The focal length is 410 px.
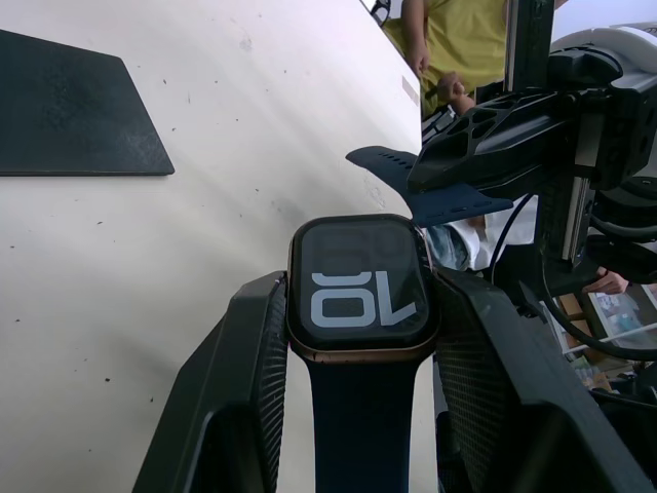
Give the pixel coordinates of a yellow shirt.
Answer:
(461, 42)

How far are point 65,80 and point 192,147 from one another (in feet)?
0.17

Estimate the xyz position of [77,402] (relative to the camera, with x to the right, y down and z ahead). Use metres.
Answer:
(-0.064, 0.040, 0.104)

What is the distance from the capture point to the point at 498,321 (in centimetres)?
6.8

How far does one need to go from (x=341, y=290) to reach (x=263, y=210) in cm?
11.5

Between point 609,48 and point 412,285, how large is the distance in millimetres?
135

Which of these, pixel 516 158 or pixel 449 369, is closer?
pixel 449 369

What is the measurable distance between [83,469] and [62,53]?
0.459 feet

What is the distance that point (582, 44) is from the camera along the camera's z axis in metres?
0.16

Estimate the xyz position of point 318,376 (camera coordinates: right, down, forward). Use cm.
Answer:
(-0.1, 2.8, 8.8)

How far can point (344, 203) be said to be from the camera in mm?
261

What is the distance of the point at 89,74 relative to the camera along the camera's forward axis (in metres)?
0.15

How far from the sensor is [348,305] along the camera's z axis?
3.49 inches

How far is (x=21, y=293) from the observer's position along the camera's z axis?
10.7 centimetres

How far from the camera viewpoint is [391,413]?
8.9 cm

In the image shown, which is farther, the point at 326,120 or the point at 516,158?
the point at 326,120

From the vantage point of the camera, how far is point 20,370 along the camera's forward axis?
3.88 inches
